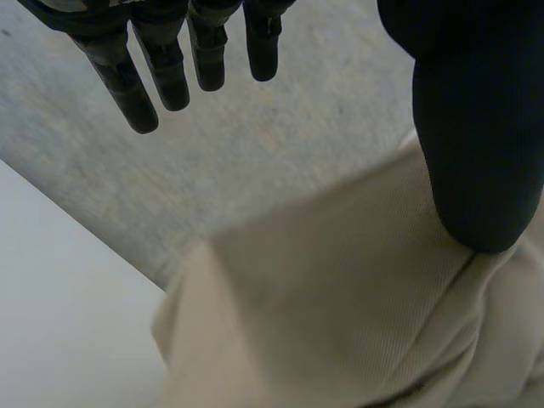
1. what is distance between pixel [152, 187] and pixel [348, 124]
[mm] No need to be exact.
Looks like 291mm.
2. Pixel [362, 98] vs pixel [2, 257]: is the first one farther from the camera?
Yes.
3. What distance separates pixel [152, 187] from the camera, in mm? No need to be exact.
Roughly 454mm from the viewpoint.
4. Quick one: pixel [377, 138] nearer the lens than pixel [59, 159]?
No.
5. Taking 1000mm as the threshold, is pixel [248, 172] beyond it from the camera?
No.
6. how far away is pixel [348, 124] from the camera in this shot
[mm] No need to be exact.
Roughly 487mm.
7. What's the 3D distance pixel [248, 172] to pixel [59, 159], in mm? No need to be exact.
Just about 247mm.
